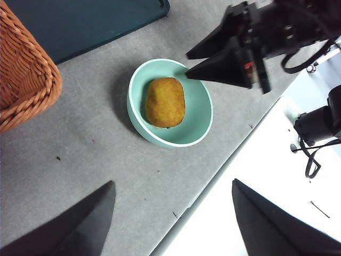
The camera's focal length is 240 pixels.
Is the gap between the fingertips and the golden fruit @ <165, 102> smaller than 30 cm? Yes or no?
Answer:
yes
Along the approach vector, what's the offset from the TCP to the wicker basket @ <21, 70>, in cm? A rough figure will do. Tell me briefly.
Answer:
15 cm in the pointing direction.
Which way and how far, on each of its three axes, should the hand travel to reach the flat black tray @ <80, 22>, in cm? A rough figure will do. Reply in plain English.
Answer:
13 cm to the left, 9 cm up and 26 cm forward in the gripper frame.
am i left of the wicker basket @ <21, 70>
Yes or no?
Answer:
no
